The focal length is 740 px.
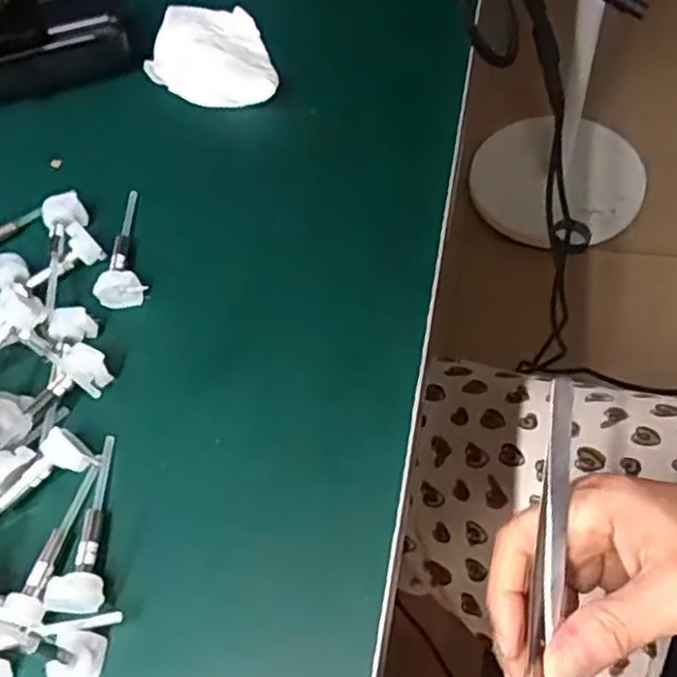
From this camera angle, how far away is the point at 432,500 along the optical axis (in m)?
0.524

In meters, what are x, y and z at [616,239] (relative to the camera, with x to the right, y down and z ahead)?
(0.430, -0.153, 1.113)

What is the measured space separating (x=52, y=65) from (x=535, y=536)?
0.342m

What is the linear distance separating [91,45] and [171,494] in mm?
254

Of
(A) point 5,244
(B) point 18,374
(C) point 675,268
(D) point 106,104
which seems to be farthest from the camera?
(C) point 675,268

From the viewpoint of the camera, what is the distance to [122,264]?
332 mm

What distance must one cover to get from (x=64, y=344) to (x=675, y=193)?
1.060 meters

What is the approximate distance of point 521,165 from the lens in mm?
1133

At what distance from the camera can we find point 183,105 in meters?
0.385

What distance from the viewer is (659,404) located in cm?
49.2

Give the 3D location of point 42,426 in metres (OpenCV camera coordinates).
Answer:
(-0.116, 0.035, 0.299)

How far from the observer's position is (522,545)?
0.277m

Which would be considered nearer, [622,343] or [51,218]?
[51,218]

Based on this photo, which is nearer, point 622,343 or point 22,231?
point 22,231

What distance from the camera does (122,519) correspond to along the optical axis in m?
0.282

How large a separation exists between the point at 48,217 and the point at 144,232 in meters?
0.044

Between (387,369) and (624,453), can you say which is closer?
(387,369)

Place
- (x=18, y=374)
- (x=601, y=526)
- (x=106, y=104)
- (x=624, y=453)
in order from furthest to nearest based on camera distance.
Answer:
(x=624, y=453), (x=106, y=104), (x=18, y=374), (x=601, y=526)

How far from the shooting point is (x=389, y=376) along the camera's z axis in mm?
367

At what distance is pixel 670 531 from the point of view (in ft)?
0.878

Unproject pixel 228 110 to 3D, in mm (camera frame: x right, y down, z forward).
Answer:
(-54, -115, 381)

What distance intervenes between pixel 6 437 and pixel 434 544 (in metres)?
0.323

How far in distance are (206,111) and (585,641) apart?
0.301 meters
